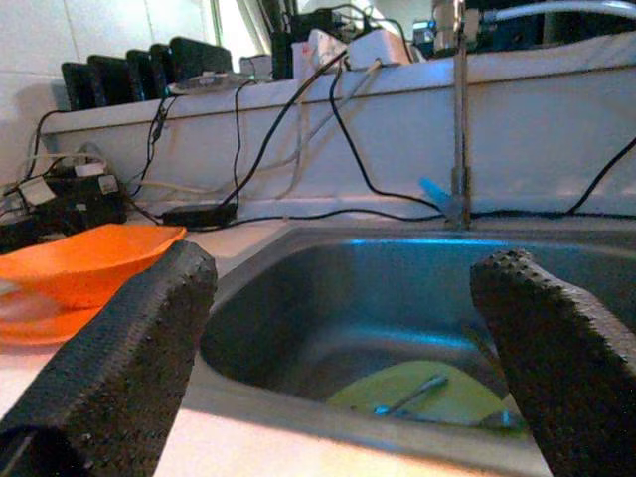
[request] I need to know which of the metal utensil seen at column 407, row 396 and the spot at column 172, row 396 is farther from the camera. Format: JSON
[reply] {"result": "metal utensil seen at column 407, row 396"}
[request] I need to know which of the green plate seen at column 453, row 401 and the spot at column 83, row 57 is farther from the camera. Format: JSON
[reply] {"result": "spot at column 83, row 57"}
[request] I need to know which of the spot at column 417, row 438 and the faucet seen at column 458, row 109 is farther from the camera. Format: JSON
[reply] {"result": "faucet seen at column 458, row 109"}
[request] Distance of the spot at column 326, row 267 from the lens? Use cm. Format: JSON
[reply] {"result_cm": 60}
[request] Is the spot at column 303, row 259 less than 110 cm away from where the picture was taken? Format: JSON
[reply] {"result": true}
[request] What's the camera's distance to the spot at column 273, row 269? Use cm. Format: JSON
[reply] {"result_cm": 54}
